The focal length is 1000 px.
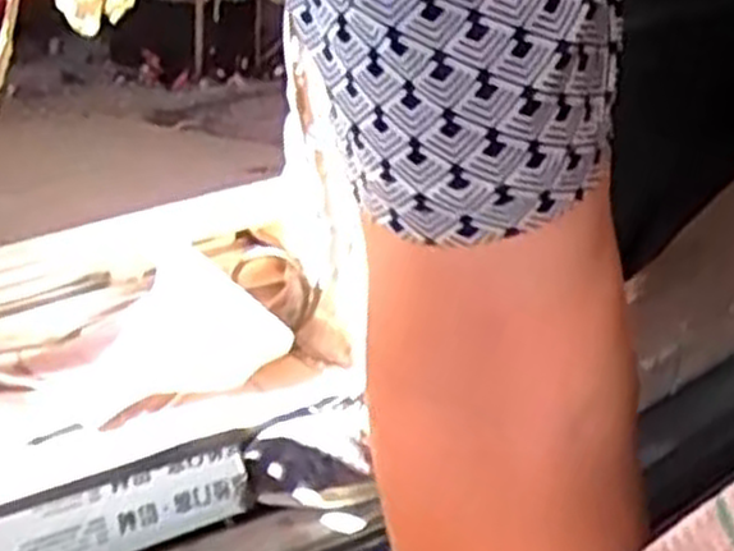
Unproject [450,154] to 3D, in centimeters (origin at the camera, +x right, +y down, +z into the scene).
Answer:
(2.3, -3.4, 28.3)

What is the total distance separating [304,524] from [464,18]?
69.3 cm

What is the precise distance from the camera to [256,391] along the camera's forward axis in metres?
1.237

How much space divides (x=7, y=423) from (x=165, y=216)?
40.5 cm

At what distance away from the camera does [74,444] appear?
42.78 inches

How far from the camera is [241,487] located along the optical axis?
0.900m

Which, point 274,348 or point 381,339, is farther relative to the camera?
point 274,348

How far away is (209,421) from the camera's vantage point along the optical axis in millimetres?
1187

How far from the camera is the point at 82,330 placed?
4.201 ft

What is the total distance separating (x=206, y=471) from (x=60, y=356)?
45.3 centimetres

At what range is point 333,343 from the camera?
4.117 feet

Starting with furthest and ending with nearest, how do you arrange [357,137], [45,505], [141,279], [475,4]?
[141,279] > [45,505] > [357,137] > [475,4]

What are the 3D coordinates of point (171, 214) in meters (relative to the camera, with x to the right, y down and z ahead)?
(-0.270, -0.085, 1.374)

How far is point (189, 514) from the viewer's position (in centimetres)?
86.6

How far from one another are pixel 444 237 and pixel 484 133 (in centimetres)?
3.5

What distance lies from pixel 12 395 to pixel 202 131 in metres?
1.747

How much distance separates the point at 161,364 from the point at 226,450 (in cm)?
38.0

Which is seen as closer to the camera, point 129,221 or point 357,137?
point 357,137

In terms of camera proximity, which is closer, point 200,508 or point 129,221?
point 200,508

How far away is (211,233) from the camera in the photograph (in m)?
1.401

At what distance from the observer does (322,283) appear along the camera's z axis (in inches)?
49.64

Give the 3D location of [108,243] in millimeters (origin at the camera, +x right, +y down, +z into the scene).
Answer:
(-346, -43, 1322)

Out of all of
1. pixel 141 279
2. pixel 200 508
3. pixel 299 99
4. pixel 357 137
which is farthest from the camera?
pixel 141 279
